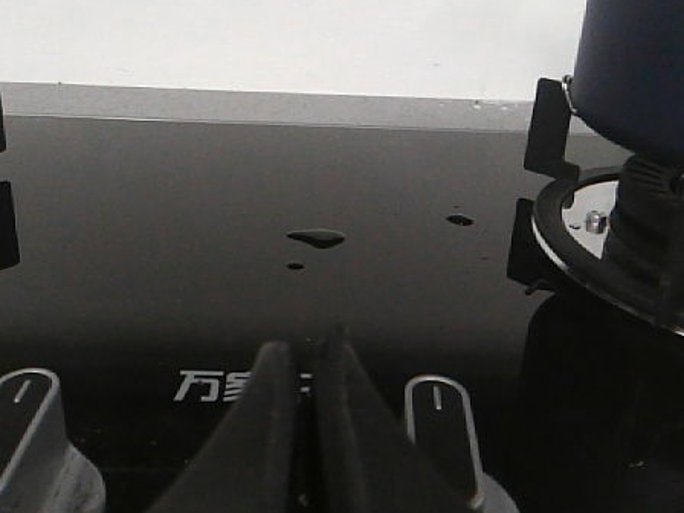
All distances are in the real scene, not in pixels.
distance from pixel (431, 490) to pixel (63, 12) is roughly 54 centimetres
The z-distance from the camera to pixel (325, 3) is 54 centimetres.
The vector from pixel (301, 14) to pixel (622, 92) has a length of 31 centimetres.
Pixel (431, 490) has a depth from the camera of 8 centimetres.
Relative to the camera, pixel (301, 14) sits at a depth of 54 centimetres.
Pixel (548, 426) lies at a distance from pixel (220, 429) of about 18 centimetres.
